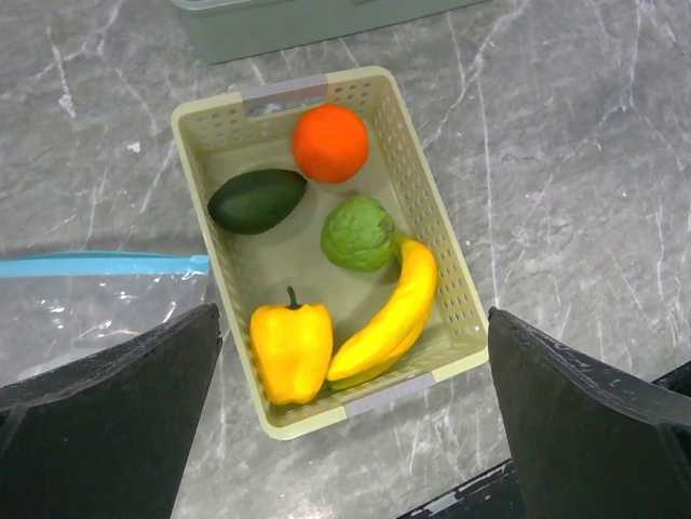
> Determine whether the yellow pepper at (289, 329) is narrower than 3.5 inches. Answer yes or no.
yes
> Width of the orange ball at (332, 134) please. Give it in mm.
about 73 millimeters
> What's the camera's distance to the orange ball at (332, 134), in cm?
about 43.4 centimeters
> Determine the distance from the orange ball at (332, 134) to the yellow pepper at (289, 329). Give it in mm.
about 183 millimeters
